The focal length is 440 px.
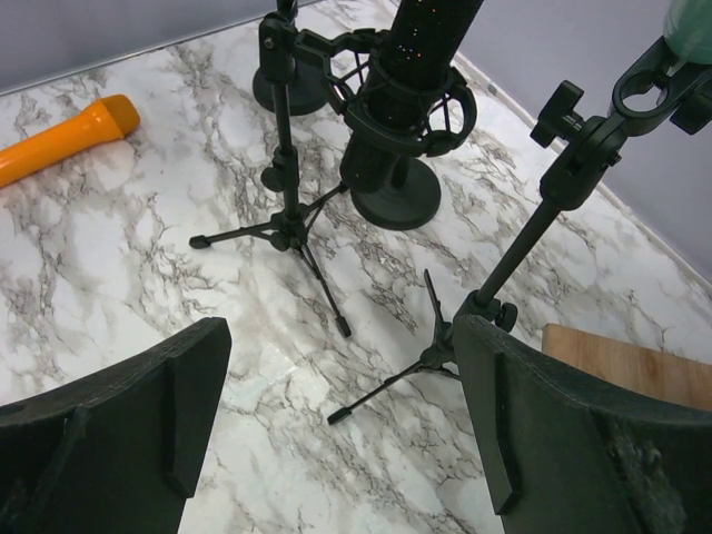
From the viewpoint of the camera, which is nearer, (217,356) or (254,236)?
(217,356)

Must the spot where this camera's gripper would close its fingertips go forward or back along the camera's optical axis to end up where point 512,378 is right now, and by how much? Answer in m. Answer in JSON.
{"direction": "back", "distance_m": 0.053}

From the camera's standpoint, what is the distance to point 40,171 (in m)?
0.514

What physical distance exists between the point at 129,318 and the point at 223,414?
140 millimetres

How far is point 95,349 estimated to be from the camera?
0.419m

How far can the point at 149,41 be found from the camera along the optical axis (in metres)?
0.671

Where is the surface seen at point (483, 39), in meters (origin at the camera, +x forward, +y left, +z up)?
(0.647, -0.186, 0.343)

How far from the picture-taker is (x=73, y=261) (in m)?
0.461

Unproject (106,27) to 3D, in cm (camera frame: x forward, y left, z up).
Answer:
(62.6, 36.7, 35.1)

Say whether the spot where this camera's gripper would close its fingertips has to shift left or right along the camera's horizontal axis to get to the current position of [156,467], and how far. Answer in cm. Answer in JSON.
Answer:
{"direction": "left", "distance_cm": 3.9}

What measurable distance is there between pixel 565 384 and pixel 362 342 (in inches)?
14.38

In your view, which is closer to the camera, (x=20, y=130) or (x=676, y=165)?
(x=676, y=165)

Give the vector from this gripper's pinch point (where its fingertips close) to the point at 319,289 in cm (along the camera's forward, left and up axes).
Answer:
(31.9, 3.6, -0.2)

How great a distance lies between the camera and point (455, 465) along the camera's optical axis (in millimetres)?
394

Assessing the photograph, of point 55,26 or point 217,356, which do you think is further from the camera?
point 55,26

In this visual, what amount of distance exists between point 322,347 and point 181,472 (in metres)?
0.331

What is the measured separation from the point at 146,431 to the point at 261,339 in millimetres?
352

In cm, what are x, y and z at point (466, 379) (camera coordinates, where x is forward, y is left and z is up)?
(13.5, -3.3, -3.4)

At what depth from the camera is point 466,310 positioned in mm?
302

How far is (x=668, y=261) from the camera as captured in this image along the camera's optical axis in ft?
1.712

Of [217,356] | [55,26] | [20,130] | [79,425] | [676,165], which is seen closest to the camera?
[79,425]

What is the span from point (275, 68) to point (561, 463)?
0.883ft

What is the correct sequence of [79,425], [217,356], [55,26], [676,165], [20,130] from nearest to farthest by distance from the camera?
1. [79,425]
2. [217,356]
3. [676,165]
4. [20,130]
5. [55,26]

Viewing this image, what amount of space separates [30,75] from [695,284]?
0.920 m

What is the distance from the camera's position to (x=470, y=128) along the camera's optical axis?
26.9cm

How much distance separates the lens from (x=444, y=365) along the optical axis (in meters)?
0.437

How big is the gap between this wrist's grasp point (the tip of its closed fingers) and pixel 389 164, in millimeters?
194
